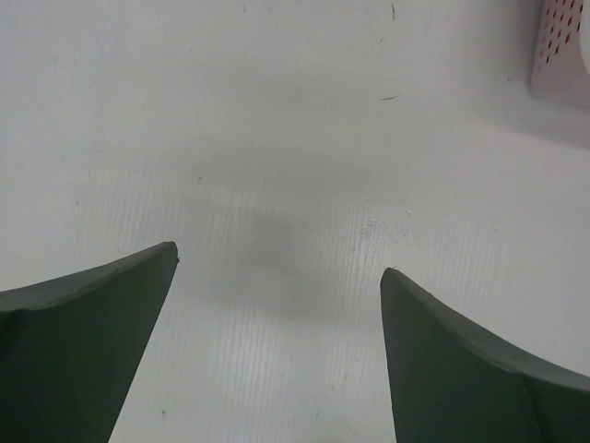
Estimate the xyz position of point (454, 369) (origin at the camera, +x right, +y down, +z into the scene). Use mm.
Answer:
(38, 34, 85)

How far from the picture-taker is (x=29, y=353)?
0.07m

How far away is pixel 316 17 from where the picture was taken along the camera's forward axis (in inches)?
10.98

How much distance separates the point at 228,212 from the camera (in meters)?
0.28

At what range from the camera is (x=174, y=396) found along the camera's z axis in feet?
0.91

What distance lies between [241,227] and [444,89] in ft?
0.62

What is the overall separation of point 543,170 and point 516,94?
0.06m

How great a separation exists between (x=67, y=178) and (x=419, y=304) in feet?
0.94

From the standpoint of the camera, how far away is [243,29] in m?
0.28

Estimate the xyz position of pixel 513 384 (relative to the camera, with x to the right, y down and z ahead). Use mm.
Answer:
(39, 28, 64)

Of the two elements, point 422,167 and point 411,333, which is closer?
point 411,333

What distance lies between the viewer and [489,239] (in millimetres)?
272

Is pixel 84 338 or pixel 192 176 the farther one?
pixel 192 176

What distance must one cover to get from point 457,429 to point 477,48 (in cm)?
28.5

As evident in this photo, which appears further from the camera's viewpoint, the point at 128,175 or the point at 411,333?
the point at 128,175

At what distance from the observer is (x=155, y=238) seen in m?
0.28

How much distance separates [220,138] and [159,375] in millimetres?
190

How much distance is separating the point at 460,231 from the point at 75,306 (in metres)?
0.26

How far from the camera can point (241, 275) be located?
0.28 metres

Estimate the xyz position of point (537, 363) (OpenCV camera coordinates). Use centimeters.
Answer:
(5.0, 2.8, 7.3)

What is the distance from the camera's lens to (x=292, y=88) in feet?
0.91
